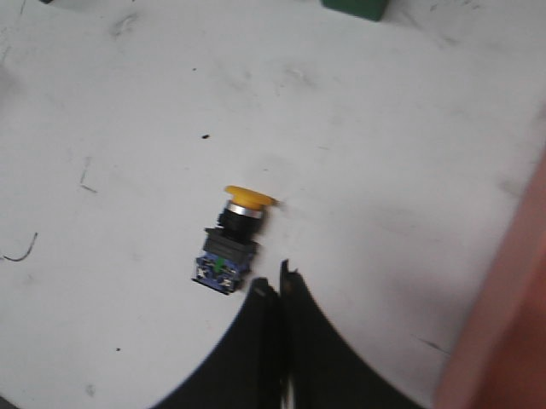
Is the separation between the spot at pixel (386, 111) and the camera under 80 cm?
yes
The spot at pixel (508, 305) closer than the spot at pixel (381, 95)?
yes
How far from the spot at pixel (310, 315) is the spot at pixel (381, 95)? Reply in plain English.
Straight line: 26.0 cm.
